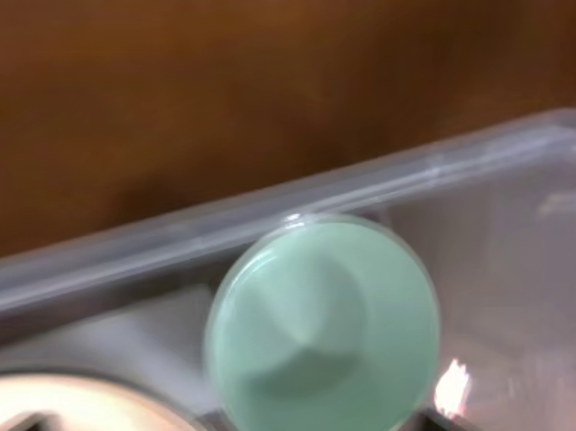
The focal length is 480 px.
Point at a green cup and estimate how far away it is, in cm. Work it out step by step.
Pixel: (322, 338)
Edge pixels: (217, 389), (433, 293)
Span in pixels = √((433 − 217)² + (389 − 293)²) = 236 px
Actual span ≈ 11.8 cm
Distance from the camera = focal length × actual span ÷ span in pixels = 480 × 11.8 ÷ 236 = 24.0 cm
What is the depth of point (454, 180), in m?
0.304
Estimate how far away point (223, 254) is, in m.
0.272
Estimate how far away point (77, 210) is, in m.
0.253
